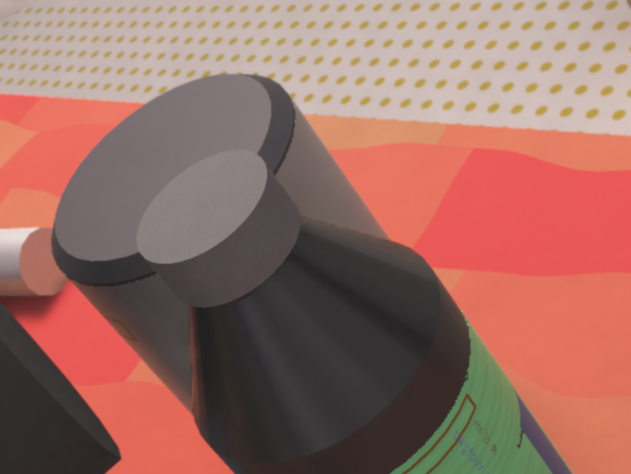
Operator: Please identify which of the point at (577, 242) and the bottle at (326, 340) is nearest the camera. Reply in plain English.
Robot: The bottle at (326, 340), by the look of it.
Operator: Depth estimate for the point at (308, 192), please. Measure in centimeters. Reply in plain English.
Robot: Maybe 36.4 cm.
Operator: Tell me if the point at (321, 440) is nearer to the camera than 39 cm.
Robot: Yes.
Operator: So is the point at (147, 270) further from the camera than 60 cm, would you say?
Robot: No.
Operator: Give the 3D distance separating the point at (278, 75) and the bottle at (326, 340). Measure in centimeters. Reply in plain English.
Robot: My estimate is 186.0 cm.
